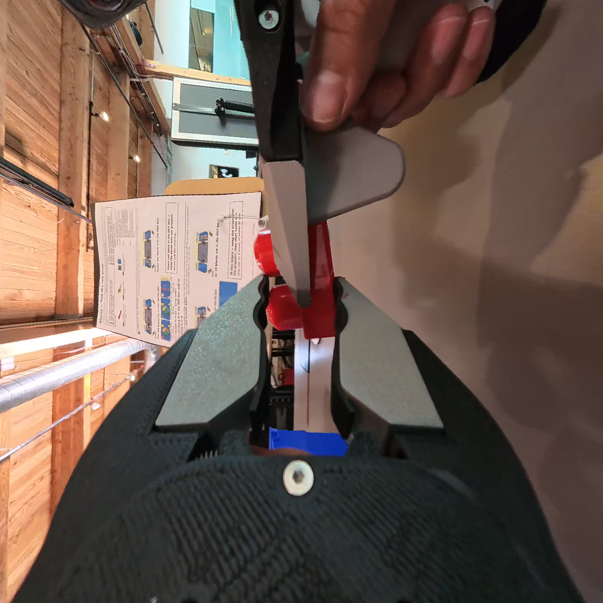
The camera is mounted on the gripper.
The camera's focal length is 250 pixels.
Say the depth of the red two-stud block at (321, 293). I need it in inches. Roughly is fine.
Close to 5 inches.
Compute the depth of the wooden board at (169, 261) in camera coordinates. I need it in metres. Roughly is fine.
That's 0.47 metres.
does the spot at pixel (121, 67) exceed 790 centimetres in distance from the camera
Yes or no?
No
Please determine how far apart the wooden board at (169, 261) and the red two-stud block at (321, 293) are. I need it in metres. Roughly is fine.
approx 0.44 metres
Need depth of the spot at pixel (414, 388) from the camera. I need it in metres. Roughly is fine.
Its depth is about 0.07 metres.
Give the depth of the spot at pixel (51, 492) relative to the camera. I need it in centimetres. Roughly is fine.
About 345 centimetres from the camera.
